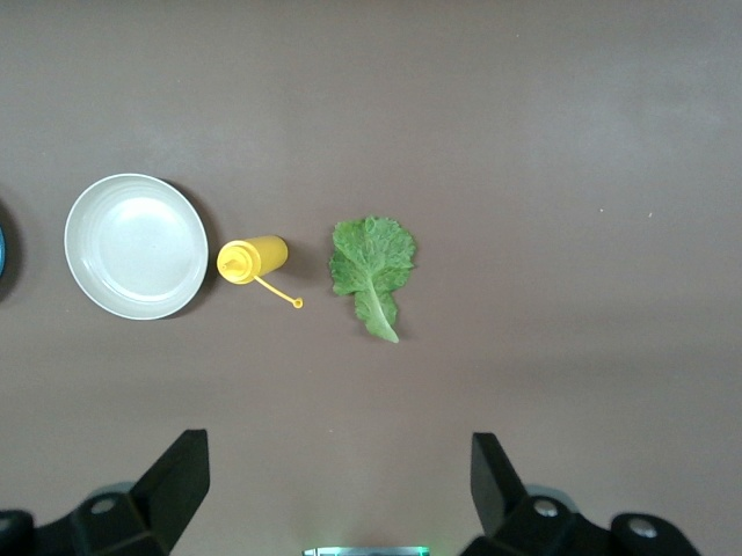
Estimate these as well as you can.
(1) Suppose the leaf and the yellow squeeze bottle at 246,260 swapped positions. From the camera's view, which side of the yellow squeeze bottle at 246,260 would the leaf sit on, left or right?
Solution: Left
(2) Reading the image from left to right, which do you come to first, the leaf or the yellow squeeze bottle at 246,260?
Solution: The yellow squeeze bottle
